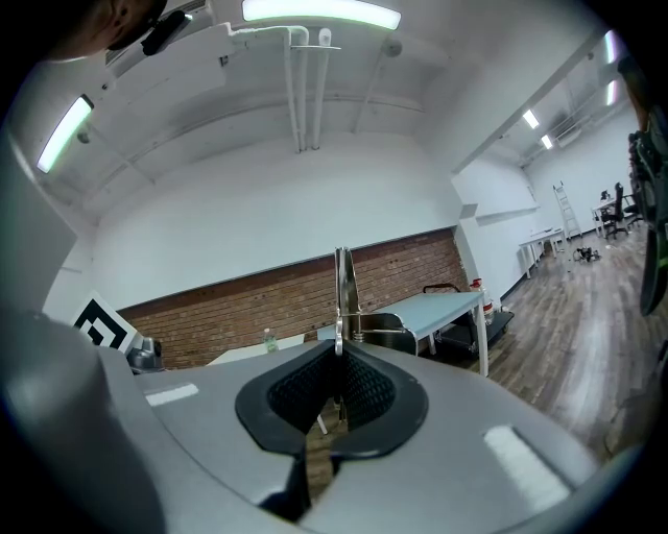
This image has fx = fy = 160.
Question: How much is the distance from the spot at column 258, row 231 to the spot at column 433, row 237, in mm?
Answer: 2014mm

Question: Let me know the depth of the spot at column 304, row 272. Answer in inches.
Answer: 58.2in

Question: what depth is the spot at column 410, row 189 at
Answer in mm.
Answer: 1721mm

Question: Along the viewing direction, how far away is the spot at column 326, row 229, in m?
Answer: 1.447m

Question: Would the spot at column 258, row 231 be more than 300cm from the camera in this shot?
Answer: no

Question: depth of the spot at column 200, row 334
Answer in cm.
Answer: 119.2cm

